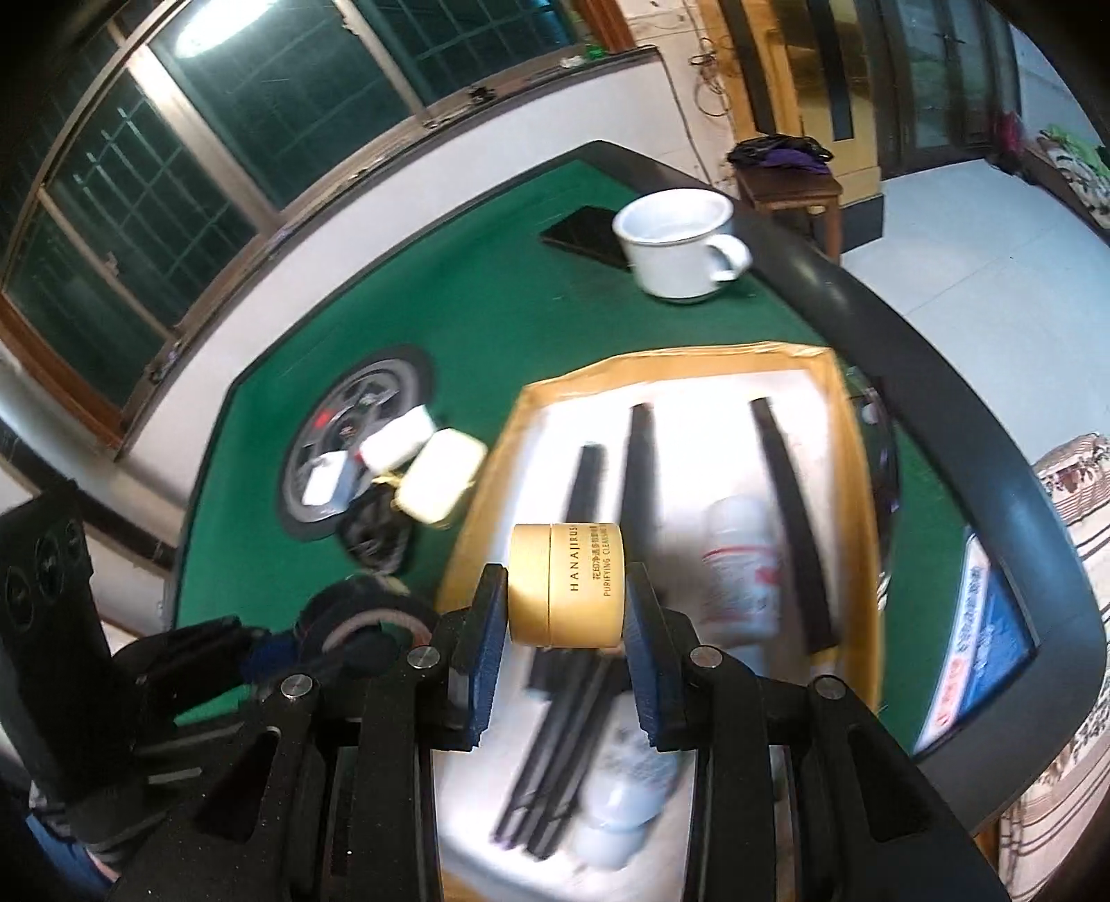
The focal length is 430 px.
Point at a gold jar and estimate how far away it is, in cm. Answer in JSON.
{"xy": [566, 587], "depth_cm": 11.4}
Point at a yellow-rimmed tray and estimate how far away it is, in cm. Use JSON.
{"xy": [850, 444], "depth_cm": 15.6}
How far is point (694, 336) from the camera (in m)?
0.272
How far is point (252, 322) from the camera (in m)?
1.156
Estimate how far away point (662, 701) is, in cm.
6.9
